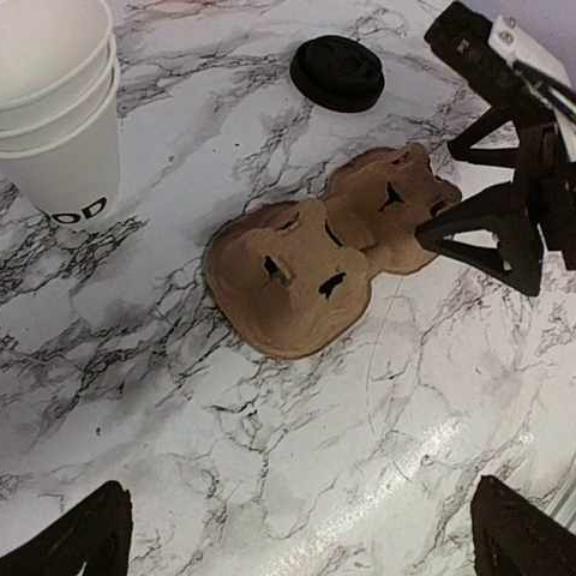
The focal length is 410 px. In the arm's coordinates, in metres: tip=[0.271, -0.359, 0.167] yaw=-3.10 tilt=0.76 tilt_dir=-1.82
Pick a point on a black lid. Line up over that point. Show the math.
Black lid: at (339, 72)
Going straight down, the gripper lands at: (235, 451)
Error right in the image ≈ 0.077 m
Error up in the image ≈ 0.301 m
Image right, in the arm's axes = (cos(yaw), sin(yaw)) = (cos(-3.10), sin(-3.10)) = (-0.999, -0.042)
Image up, in the arm's axes = (-sin(yaw), cos(yaw)) = (0.042, -0.999)
Move = error right × image right + error up × image up = 0.077 × (-0.999, -0.042) + 0.301 × (0.042, -0.999) = (-0.064, -0.304) m
New position = tip + move = (0.271, -0.359) + (-0.064, -0.304) = (0.207, -0.663) m
Length of the move = √((-0.064)² + (-0.304)²) = 0.311 m
Lined up to begin with (within 0.02 m)? 0.311 ≥ 0.02, so no
